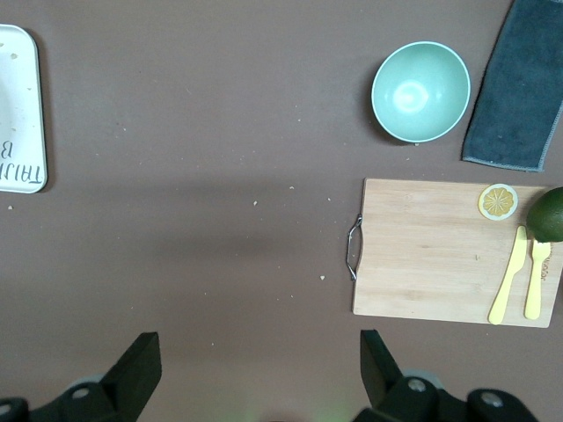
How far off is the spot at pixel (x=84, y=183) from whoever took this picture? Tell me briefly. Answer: Along the camera's viewing axis, the spot at pixel (x=84, y=183) is 58.1 cm out.
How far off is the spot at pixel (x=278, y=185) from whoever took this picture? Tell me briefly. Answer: Along the camera's viewing axis, the spot at pixel (x=278, y=185) is 55.5 cm out.
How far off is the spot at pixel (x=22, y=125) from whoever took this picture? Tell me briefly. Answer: Along the camera's viewing axis, the spot at pixel (x=22, y=125) is 56.5 cm out.
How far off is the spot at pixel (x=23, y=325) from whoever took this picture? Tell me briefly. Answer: Along the camera's viewing axis, the spot at pixel (x=23, y=325) is 65.1 cm out.
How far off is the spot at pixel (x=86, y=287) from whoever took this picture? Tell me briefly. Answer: Along the camera's viewing axis, the spot at pixel (x=86, y=287) is 62.3 cm out.
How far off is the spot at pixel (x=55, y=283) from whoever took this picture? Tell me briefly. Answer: Along the camera's viewing axis, the spot at pixel (x=55, y=283) is 62.6 cm out.
